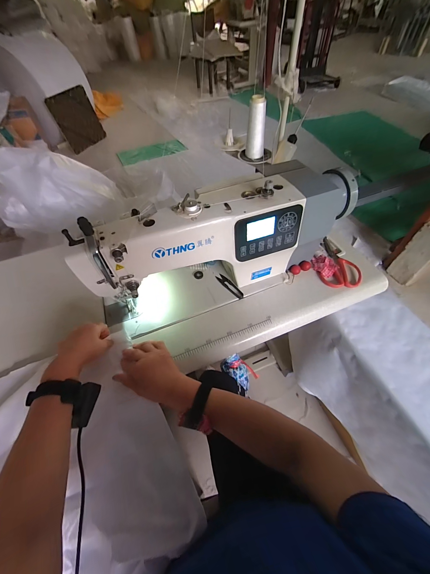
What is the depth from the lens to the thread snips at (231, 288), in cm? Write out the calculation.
Opposite edges: (218, 275), (243, 298)
Actual size across the view ≈ 8.7 cm
Size in pixels = √((243 - 218)² + (298 - 275)²) = 34 px
Focal length ≈ 230 px
Distance = focal length · actual size / size in pixels = 230 · 8.7 / 34 = 58.9 cm
